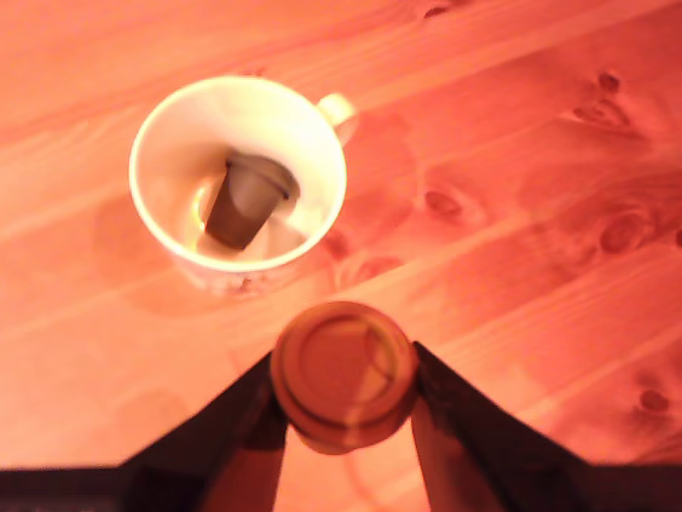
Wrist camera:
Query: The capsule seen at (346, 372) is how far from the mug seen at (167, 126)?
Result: Roughly 15.1 cm in a straight line.
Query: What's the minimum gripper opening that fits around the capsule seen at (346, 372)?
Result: Roughly 2.8 cm.
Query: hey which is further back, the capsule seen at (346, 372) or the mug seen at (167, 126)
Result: The more distant is the mug.
